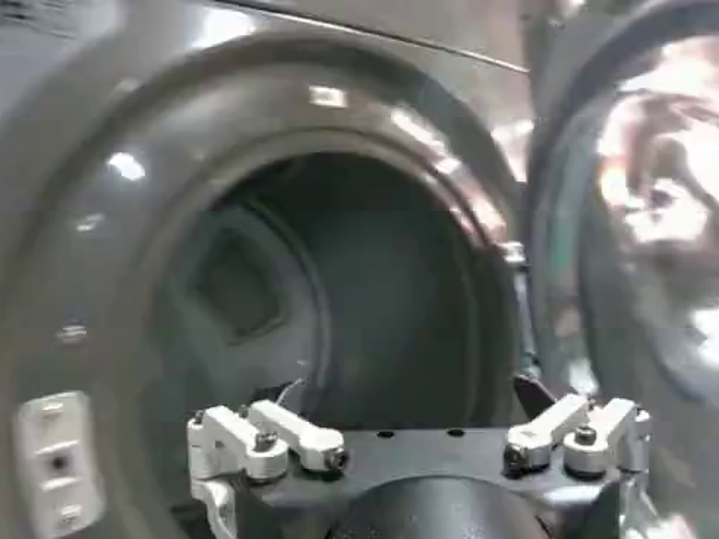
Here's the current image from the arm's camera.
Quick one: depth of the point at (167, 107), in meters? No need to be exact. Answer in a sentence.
Its depth is about 0.35m.

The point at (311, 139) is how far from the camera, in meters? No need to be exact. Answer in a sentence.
It's 0.42m away.

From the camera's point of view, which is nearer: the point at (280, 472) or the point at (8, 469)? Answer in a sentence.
The point at (280, 472) is closer to the camera.

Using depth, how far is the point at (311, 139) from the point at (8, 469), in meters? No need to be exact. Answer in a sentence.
It's about 0.31m.

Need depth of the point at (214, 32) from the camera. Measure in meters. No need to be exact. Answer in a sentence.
It's about 0.37m away.

